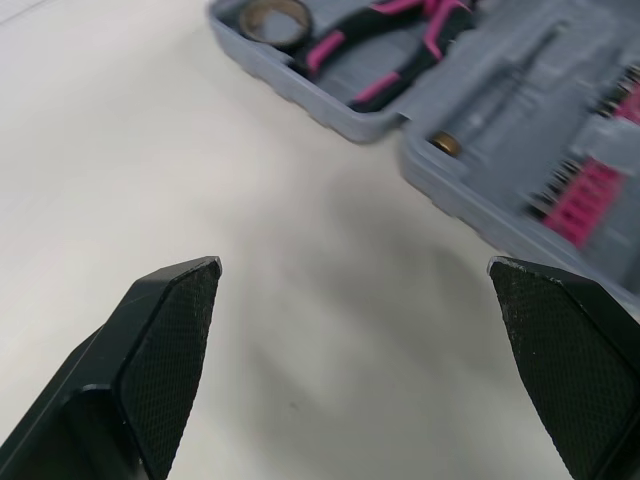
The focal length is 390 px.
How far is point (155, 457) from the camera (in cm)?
6.4
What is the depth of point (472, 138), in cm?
18.1
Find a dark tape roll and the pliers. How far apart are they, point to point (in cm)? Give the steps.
Dark tape roll: pixel (254, 14), depth ≈ 21.6 cm
Pliers: pixel (450, 17), depth ≈ 20.8 cm
Offset in the image plane ≈ 10.7 cm
Depth offset = 21.6 - 20.8 = 0.8 cm
Straight-line distance = √(offset in the image plane² + depth offset²) = √(10.7² + 0.8²) = 10.7 cm
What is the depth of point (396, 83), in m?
0.187
